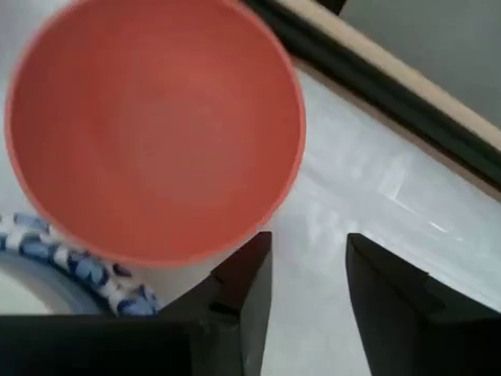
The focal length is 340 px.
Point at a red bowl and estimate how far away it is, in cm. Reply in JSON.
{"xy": [154, 114], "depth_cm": 23.1}
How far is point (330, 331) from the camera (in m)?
0.248
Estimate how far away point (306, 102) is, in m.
0.257
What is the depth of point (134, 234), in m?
0.194
